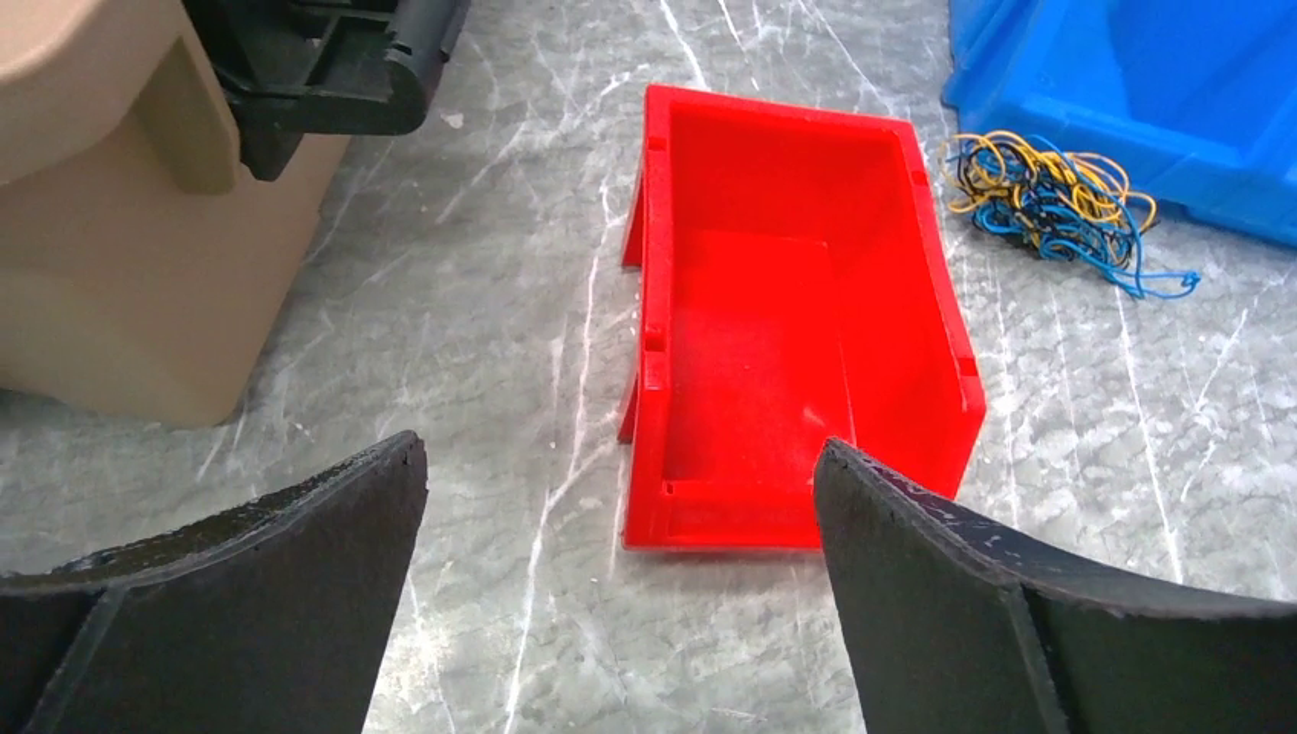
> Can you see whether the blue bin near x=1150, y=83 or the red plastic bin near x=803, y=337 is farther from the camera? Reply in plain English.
Of the blue bin near x=1150, y=83 and the red plastic bin near x=803, y=337, the one farther from the camera is the blue bin.
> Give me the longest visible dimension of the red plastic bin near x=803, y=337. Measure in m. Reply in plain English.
From one end to the other, the red plastic bin near x=803, y=337 is roughly 0.181 metres.
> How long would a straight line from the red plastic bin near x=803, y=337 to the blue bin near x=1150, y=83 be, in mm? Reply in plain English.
In the real scene, the red plastic bin near x=803, y=337 and the blue bin near x=1150, y=83 are separated by 338 millimetres, point to point.
